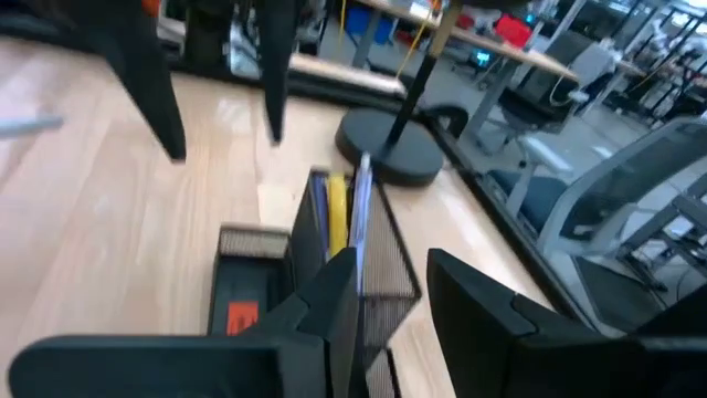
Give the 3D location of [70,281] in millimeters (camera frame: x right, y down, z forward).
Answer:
(-185, 53, 228)

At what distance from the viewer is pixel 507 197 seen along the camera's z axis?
1.487 metres

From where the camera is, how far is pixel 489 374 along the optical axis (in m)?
0.066

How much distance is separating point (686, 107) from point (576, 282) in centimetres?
402.2

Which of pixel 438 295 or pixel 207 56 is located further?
pixel 207 56

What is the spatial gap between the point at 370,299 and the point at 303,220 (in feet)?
0.297

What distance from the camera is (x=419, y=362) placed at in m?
0.273

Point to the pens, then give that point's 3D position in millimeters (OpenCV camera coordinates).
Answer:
(336,216), at (-12, 10, 231)

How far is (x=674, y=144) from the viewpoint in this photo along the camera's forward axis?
1.130 meters

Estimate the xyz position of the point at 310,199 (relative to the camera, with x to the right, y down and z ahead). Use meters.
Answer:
(-0.029, 0.000, 0.237)

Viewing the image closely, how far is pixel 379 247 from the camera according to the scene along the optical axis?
0.228 metres

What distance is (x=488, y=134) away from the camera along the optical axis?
3.069 m

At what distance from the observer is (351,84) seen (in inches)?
23.51

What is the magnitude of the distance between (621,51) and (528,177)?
4563mm

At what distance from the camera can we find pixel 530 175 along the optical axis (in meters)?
1.386

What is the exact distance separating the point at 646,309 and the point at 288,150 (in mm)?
2327

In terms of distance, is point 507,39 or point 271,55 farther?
point 507,39

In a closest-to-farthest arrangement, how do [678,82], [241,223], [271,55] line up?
[271,55] → [241,223] → [678,82]
